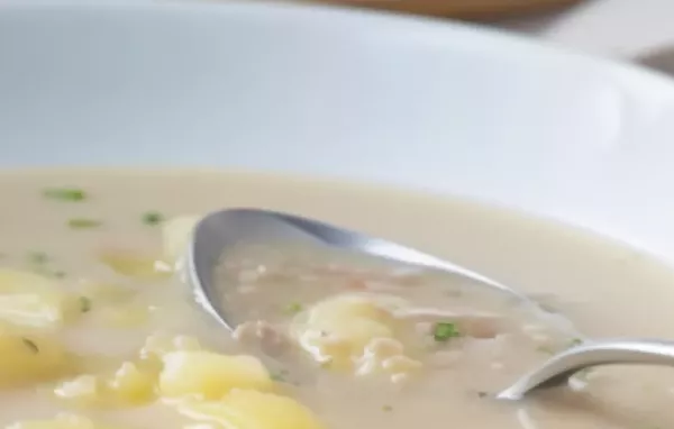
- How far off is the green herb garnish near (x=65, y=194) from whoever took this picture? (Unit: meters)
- ~0.350 meters.
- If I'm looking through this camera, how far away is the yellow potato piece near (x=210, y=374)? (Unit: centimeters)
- ~28.4 centimeters.
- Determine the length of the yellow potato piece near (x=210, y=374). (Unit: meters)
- ~0.017 meters.
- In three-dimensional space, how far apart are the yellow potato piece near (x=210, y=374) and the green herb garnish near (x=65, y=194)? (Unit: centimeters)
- ~7.9 centimeters.
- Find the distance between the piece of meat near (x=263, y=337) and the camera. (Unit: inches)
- ~11.7 inches.
